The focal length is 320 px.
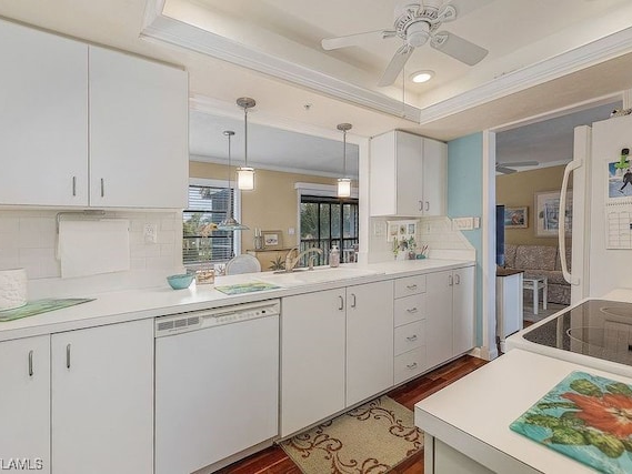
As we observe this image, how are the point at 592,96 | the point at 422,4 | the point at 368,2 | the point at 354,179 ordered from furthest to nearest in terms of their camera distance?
the point at 354,179, the point at 592,96, the point at 368,2, the point at 422,4

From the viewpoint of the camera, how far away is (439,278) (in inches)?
108

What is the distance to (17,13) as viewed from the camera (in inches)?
55.3

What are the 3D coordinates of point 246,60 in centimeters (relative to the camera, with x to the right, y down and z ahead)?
(-38, -97, 175)

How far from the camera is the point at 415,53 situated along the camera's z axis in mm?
2218

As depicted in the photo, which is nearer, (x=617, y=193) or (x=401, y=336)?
(x=617, y=193)

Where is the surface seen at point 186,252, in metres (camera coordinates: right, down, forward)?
(-2.24, 0.27, 5.53)

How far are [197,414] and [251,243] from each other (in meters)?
4.53

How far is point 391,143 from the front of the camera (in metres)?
2.88

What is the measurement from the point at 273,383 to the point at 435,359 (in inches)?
63.4

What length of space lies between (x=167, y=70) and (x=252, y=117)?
791 mm

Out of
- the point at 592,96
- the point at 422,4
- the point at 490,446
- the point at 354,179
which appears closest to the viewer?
the point at 490,446

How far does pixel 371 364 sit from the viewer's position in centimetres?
225

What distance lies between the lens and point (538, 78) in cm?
197

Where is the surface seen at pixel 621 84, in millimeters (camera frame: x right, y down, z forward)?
(1991, -991, 2016)

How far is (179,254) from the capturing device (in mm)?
2070

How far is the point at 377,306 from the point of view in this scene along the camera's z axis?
2.29 metres

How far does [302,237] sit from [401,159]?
13.0 feet

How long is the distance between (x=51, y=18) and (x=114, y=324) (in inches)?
54.2

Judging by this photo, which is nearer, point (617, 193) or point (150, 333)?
point (150, 333)

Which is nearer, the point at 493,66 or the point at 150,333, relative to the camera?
the point at 150,333

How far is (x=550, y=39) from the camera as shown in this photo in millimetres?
2015

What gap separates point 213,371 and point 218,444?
379 mm
